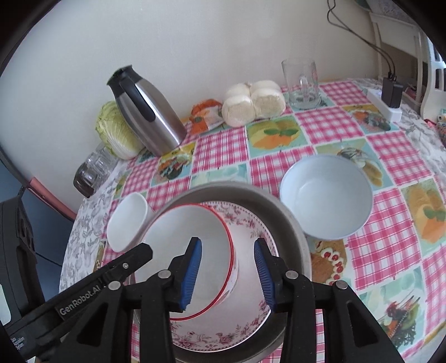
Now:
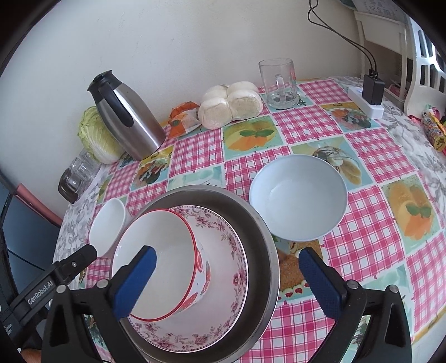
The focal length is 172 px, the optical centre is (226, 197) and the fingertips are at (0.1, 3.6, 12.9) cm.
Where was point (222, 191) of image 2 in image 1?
[252, 188]
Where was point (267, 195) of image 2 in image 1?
[296, 193]
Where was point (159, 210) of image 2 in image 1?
[190, 205]
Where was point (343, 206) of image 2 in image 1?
[369, 206]
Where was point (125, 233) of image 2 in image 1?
[152, 227]
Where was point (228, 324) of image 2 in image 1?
[256, 322]
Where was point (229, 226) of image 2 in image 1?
[260, 223]
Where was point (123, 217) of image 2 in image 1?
[145, 211]
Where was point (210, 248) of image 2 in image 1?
[238, 246]
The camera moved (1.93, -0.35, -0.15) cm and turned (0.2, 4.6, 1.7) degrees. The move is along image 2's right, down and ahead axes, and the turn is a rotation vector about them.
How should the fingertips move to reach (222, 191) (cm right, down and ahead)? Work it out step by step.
Match in image 1: (252, 188)
Lens distortion: small
Corrected for the turn = (252, 188) rotated by (-0.2, -4.6, -1.7) degrees = (238, 188)
Parallax in x = 238 - 222 = 16 px
Pixels from centre = 238 - 226 = 12 px
Depth = (focal length × move right - pixels from centre × move ahead) / parallax = (172 × 1.93 - 12 × (-0.15)) / 16 = (331.96 - (-1.8)) / 16 = 333.76 / 16 = 20.9 cm
Right of the camera = (x - centre x) × depth / focal length = (222 - 226) × 20.9 / 172 = -0.5 cm
Down from the camera = (y - centre y) × depth / focal length = (191 - 197) × 20.9 / 172 = -0.7 cm
Offset = (right, down, depth) - fingertips = (-0.5, -0.7, 20.9) - (0.1, 3.6, 12.9) = (-0.6, -4.3, 8.0) cm
If I closed now, would that point be between the fingertips? no
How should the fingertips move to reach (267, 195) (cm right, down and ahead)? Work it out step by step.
Match in image 1: (296, 193)
Lens distortion: too large to triangulate
Estimated depth ≈ 21.4 cm
Right of the camera ≈ 5.3 cm
Down from the camera ≈ -0.2 cm
Offset = (right, down, depth) - fingertips = (5.3, -0.2, 21.4) - (0.1, 3.6, 12.9) = (5.2, -3.8, 8.5) cm
If I closed now, would that point be between the fingertips? no
